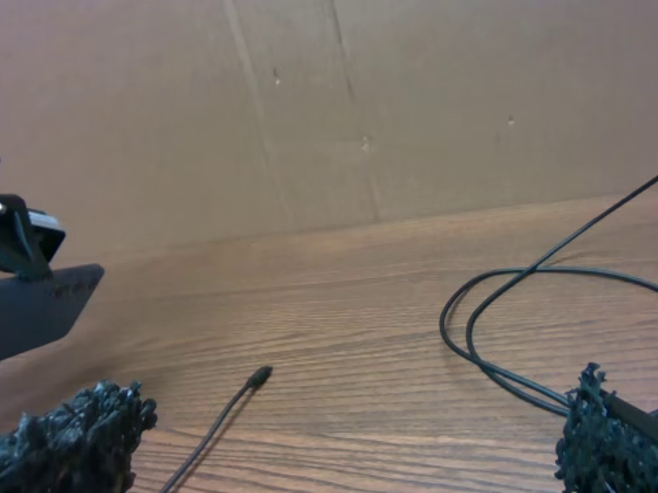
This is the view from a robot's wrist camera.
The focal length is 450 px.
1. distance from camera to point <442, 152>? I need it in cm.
Maybe 58.7 centimetres.
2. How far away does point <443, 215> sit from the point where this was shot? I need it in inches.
The depth is 24.4 inches.
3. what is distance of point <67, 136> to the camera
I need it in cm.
Somewhere near 75.6 centimetres.
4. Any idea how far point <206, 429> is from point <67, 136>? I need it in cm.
roughly 60.8 centimetres
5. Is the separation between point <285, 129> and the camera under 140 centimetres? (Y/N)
Y
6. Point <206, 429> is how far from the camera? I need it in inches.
14.5 inches.
